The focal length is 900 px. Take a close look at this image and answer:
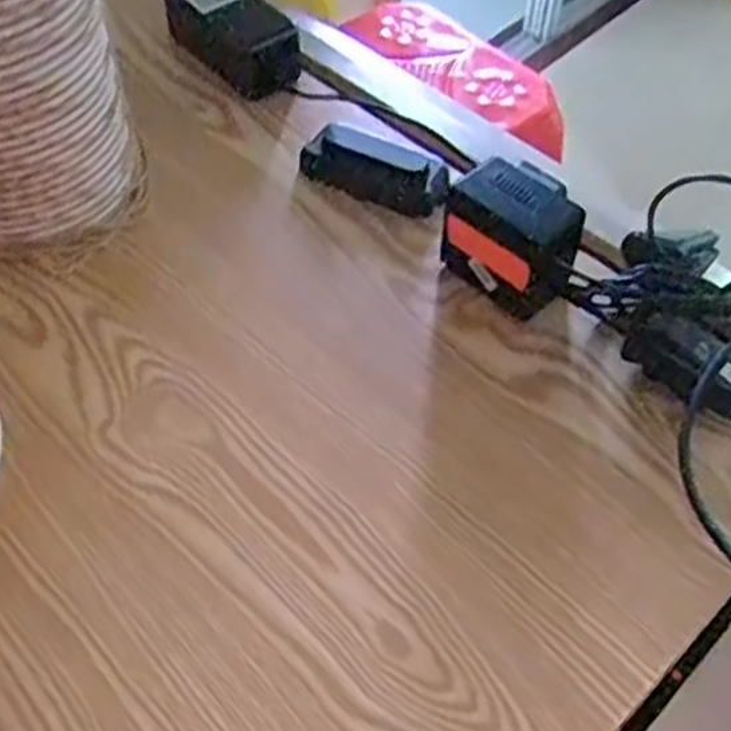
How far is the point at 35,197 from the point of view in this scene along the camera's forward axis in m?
0.593

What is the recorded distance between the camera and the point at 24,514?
1.623 ft

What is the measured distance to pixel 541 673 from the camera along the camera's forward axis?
0.451 meters

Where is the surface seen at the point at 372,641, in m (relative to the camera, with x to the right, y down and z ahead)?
(0.003, 0.140, 0.458)

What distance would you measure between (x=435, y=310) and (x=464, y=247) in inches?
1.77

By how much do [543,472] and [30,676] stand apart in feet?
0.966

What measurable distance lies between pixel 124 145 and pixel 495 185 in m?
0.274

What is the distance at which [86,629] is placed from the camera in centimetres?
45.7

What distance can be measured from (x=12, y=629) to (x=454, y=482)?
248 millimetres

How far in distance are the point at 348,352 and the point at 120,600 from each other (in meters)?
0.205

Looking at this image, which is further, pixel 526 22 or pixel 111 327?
pixel 526 22

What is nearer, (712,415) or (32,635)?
(32,635)

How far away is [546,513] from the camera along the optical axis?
0.507m

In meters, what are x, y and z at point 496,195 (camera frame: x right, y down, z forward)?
(0.080, -0.104, 0.553)

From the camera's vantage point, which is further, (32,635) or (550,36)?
(550,36)

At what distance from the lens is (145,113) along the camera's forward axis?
0.715 m

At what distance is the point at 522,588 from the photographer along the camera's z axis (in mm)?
479

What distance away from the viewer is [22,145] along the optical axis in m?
0.562

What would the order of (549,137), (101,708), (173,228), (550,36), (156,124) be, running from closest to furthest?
1. (101,708)
2. (173,228)
3. (156,124)
4. (549,137)
5. (550,36)

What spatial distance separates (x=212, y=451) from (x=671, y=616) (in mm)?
265

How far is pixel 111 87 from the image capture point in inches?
24.21

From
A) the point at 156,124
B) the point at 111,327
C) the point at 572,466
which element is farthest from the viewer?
the point at 156,124

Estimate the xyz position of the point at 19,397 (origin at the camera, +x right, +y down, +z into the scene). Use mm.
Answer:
(-210, 19, 542)
